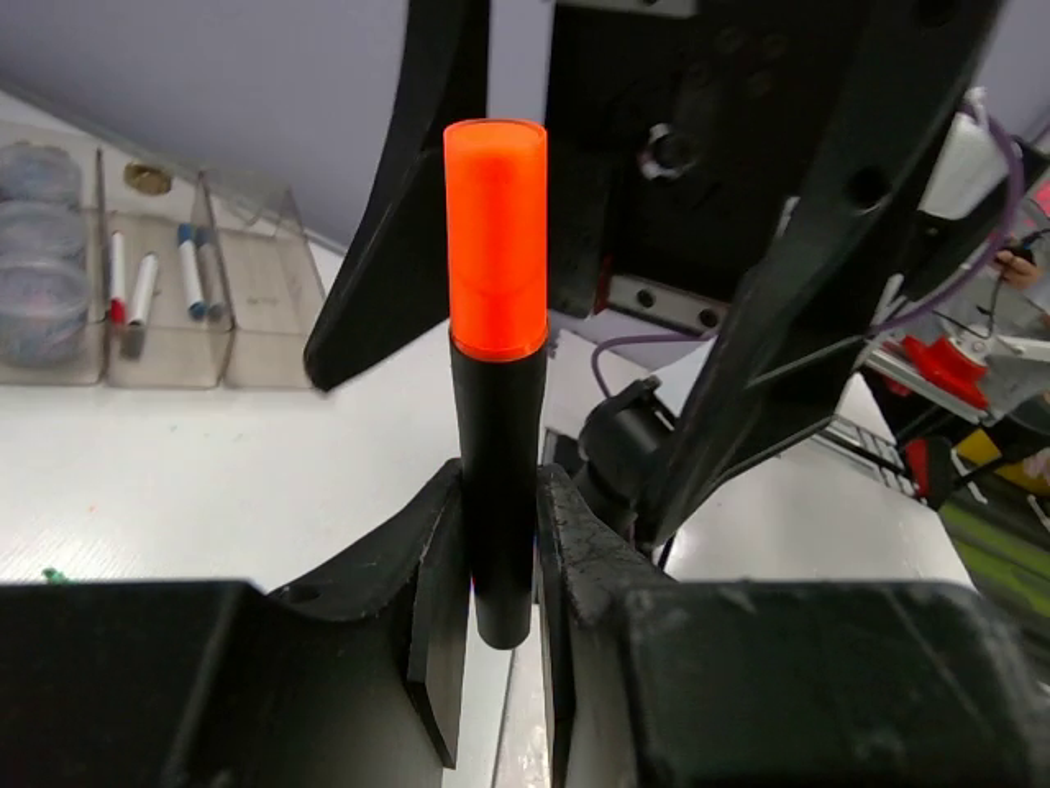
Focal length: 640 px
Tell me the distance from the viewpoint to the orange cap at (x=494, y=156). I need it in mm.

88

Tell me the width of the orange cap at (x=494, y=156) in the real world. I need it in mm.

15

